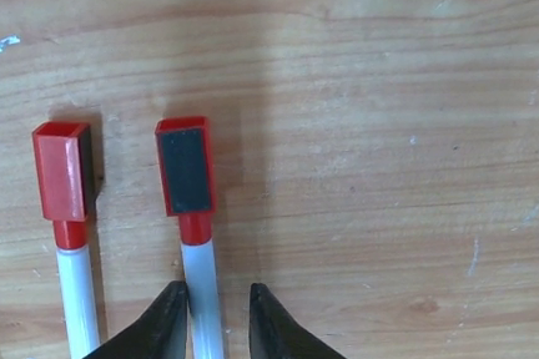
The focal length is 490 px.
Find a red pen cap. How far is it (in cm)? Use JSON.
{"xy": [64, 146], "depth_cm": 11.8}
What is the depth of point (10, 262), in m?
0.15
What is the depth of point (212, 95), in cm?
12.5
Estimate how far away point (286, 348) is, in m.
0.09
